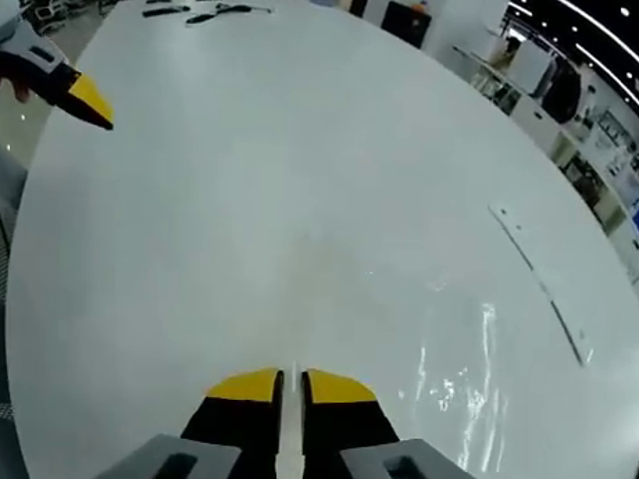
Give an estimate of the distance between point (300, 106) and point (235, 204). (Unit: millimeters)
about 227 mm

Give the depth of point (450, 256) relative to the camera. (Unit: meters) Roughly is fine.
about 0.31 m

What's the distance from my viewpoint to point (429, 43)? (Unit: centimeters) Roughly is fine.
about 183 cm

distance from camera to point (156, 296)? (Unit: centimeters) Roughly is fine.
about 19 cm

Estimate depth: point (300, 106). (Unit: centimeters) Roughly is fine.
about 41 cm

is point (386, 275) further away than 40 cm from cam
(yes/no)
no

